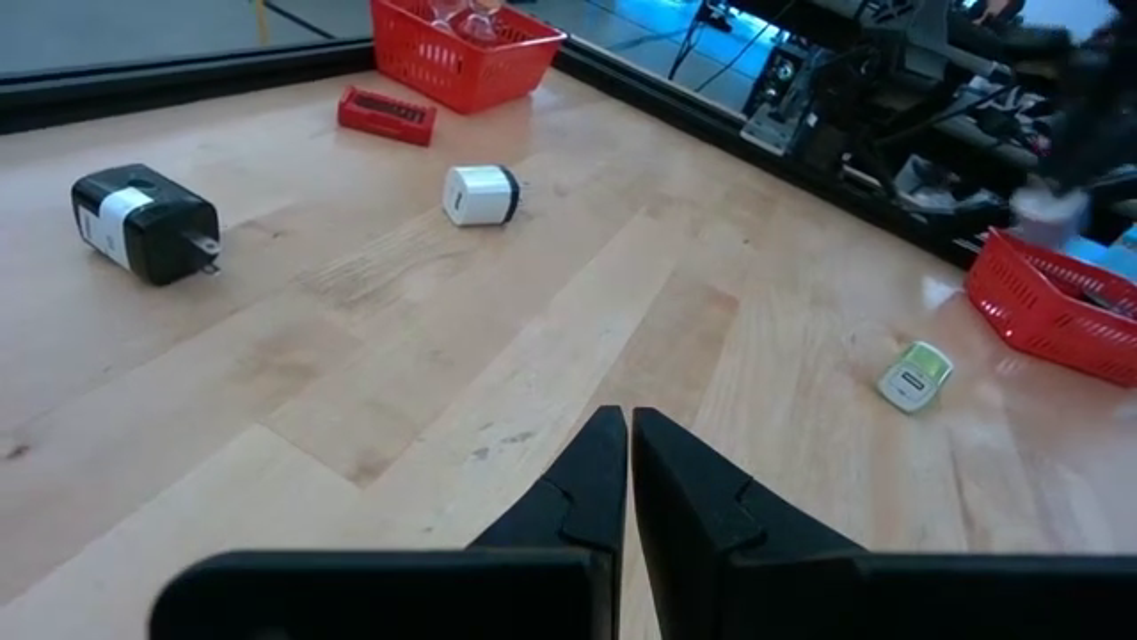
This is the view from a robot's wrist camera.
need width of the white charger at (484, 187)
Measure in inches.
1.7

What's the straight distance from the white charger at (484, 187) over to the white label at (100, 228) (inches)?
6.8

To grasp the black adapter, what opening width is needed (inches)?
1.5

Estimate depth: the white charger at (484, 187). Measure in inches.
12.7

At what distance from the camera does the black adapter appear (inches)?
8.4

